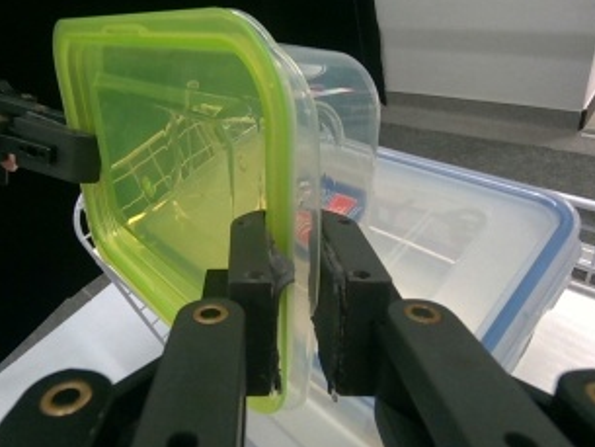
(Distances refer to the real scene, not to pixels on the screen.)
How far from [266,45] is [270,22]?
1.33 meters

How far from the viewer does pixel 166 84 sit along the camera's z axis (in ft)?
0.53

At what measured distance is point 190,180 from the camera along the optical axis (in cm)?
17.6

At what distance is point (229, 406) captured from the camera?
0.05m

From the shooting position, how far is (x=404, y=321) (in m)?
0.07

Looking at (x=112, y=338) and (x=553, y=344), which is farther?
(x=112, y=338)

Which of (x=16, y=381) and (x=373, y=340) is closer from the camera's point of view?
(x=373, y=340)

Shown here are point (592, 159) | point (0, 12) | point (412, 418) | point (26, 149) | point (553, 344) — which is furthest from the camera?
point (592, 159)

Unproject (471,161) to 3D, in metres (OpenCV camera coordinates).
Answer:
(0.557, -0.202, 1.431)

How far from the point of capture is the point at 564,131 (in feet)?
4.67

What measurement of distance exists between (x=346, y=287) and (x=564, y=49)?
1.48 metres

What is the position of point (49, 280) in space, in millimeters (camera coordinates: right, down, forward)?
(-631, 145, 1021)

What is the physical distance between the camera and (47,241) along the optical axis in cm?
98.0

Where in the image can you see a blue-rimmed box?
(445, 243)

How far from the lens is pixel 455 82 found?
1.53 m

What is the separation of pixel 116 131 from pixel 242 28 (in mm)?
121

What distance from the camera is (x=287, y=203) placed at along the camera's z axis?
92 mm

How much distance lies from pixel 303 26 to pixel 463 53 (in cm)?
53.0
